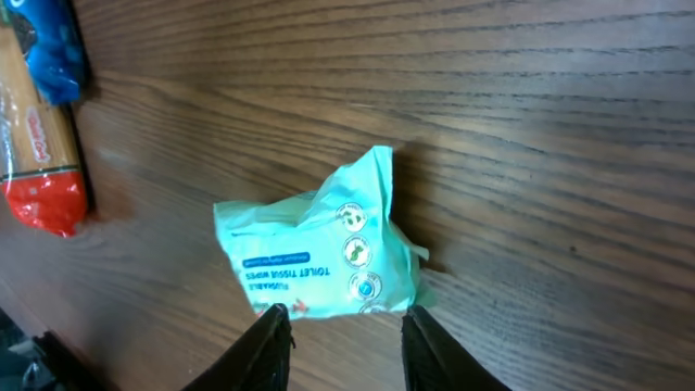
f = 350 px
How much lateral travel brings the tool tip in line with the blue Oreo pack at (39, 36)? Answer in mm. Left: 251 millimeters
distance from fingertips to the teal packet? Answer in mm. 62 millimeters
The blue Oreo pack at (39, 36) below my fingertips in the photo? No
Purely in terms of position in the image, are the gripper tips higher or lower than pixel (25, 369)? Higher
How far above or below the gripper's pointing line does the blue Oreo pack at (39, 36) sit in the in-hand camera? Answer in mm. Up: 70 millimeters
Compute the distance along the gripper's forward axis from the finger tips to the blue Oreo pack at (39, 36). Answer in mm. 240 millimeters
